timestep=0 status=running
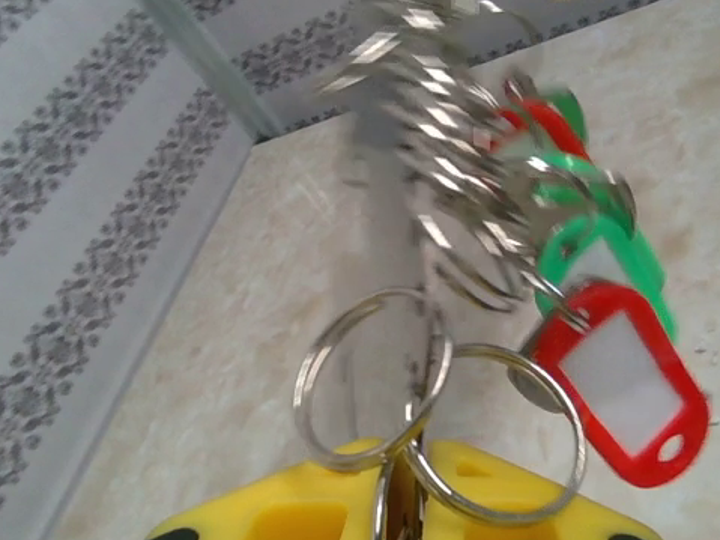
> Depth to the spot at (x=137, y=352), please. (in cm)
70.2 cm.
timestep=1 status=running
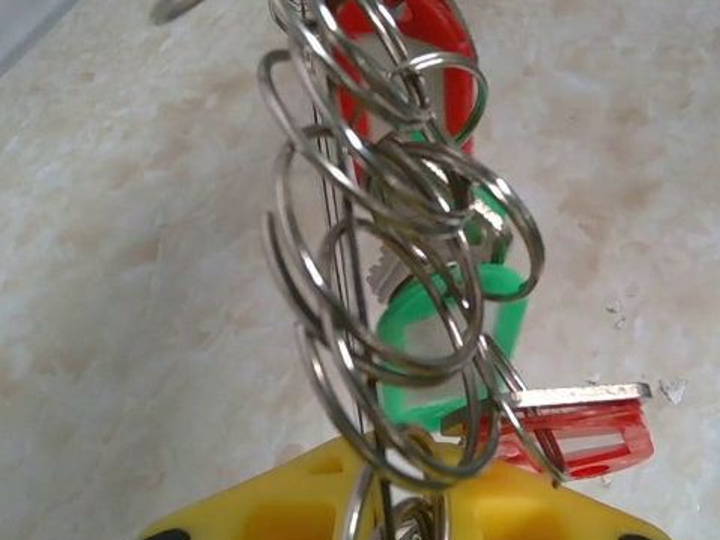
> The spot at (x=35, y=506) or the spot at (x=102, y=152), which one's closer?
The spot at (x=35, y=506).
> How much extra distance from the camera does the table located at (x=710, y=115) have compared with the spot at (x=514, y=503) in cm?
32.6 cm.
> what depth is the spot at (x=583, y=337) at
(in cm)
33.9 cm.
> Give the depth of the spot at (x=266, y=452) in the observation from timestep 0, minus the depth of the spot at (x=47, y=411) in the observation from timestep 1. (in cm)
10.9 cm.
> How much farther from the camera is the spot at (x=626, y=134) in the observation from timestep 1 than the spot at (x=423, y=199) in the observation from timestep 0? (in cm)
31.7 cm.
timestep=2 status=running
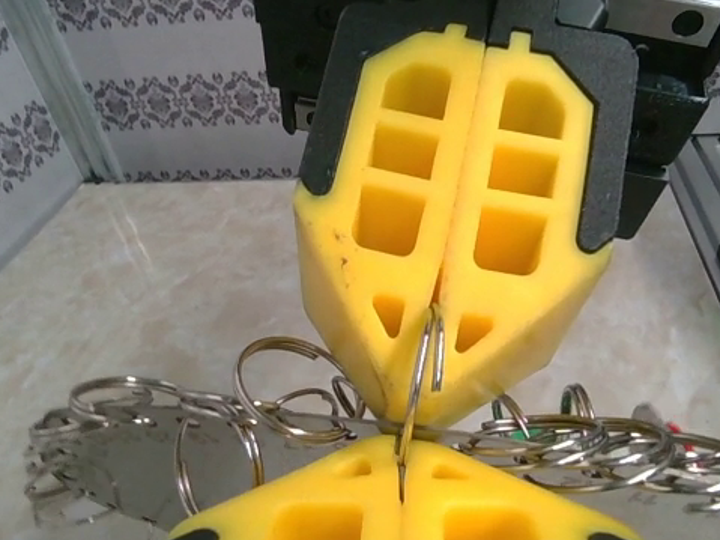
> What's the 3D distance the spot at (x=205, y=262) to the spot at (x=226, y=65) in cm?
26.5 cm.
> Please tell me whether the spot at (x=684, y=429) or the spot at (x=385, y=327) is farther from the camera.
The spot at (x=684, y=429).
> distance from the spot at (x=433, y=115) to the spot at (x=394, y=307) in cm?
3.7 cm.
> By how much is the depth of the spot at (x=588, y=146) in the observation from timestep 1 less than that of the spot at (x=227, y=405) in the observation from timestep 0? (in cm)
14.7 cm.
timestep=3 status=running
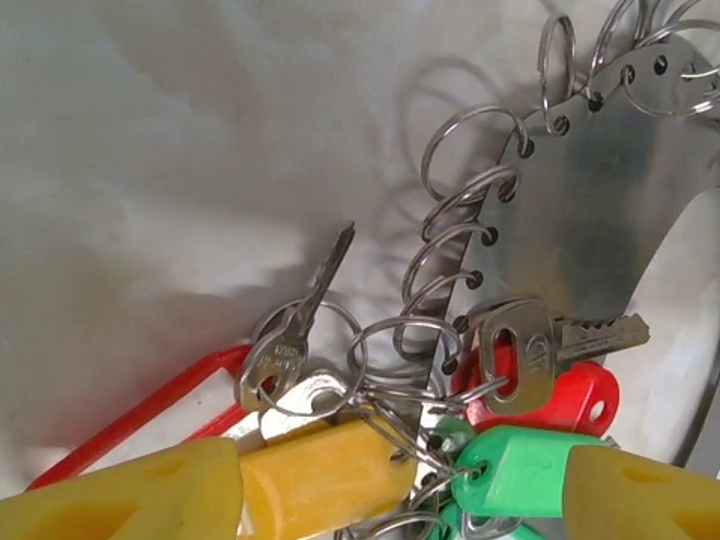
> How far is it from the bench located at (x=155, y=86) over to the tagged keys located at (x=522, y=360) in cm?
9.0 cm.
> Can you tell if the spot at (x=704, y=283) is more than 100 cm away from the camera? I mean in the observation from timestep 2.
Nope.
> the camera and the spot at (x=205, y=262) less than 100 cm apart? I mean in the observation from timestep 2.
Yep.
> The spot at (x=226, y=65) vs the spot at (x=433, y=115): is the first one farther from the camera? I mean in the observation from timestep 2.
Yep.
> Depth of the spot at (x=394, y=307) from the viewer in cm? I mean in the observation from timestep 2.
8.9 cm.
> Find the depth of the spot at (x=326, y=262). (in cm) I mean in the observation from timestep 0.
61.0 cm.
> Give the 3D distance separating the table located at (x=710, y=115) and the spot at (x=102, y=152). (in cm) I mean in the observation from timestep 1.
46.1 cm.
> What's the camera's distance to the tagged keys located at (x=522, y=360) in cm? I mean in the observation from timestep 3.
12.7 cm.
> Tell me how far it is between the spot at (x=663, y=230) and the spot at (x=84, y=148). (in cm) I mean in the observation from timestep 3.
13.1 cm.
